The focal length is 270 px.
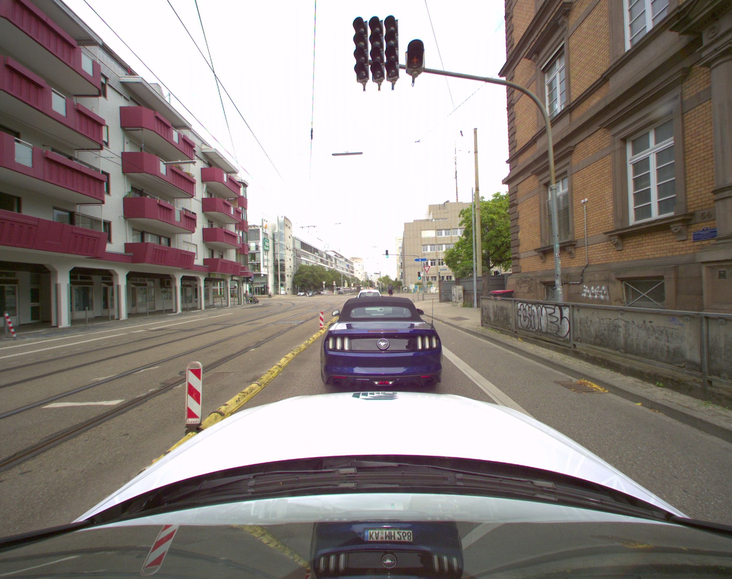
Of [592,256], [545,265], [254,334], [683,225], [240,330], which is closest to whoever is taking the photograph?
[683,225]

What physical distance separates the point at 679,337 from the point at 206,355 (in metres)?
8.48

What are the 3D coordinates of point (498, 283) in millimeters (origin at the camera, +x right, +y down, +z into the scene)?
(6829, -207, 14653)

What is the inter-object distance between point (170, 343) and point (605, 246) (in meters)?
13.2

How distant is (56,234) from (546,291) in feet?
66.9

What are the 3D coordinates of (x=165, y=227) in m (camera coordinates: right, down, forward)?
(-14.52, -4.20, 19.37)

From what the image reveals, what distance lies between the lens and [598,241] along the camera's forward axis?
26.1ft

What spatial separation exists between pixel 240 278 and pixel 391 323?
3258cm

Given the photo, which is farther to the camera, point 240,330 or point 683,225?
point 240,330

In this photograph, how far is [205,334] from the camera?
10.3 meters

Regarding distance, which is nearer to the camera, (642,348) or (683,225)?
(642,348)

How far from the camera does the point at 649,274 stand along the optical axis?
20.8 feet

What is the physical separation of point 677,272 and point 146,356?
40.2 feet

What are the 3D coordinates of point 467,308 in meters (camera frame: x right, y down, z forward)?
(5.75, 1.20, 16.27)

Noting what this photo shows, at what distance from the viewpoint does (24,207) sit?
11.9 m

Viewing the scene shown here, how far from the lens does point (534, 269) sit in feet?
36.0

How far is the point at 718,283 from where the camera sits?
4955 mm

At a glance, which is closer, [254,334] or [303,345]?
[303,345]

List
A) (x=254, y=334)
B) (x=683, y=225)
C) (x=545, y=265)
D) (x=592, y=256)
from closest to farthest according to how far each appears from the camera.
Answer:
(x=683, y=225) → (x=592, y=256) → (x=254, y=334) → (x=545, y=265)

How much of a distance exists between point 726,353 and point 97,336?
1682cm

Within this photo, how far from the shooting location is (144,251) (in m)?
16.8

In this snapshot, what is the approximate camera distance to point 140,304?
73.8ft

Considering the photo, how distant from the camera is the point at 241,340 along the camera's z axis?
28.2 feet
